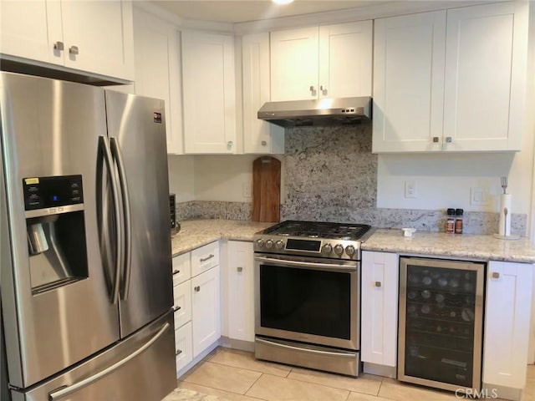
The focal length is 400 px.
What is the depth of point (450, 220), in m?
2.855
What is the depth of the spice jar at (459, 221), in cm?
284.0
